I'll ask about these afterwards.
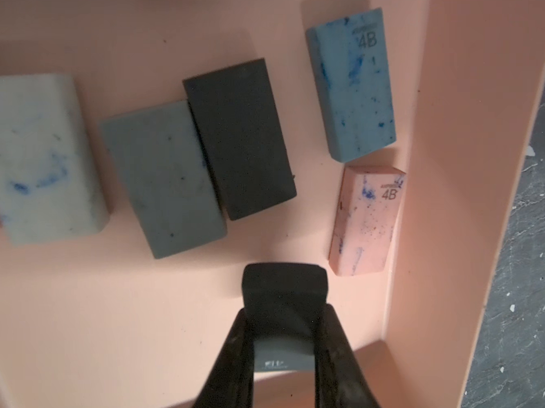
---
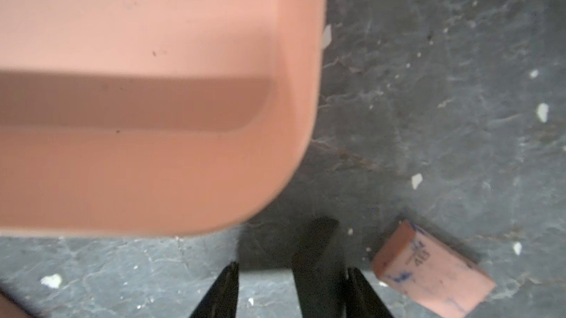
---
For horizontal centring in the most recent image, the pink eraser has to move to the left.
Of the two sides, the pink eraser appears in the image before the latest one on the right.
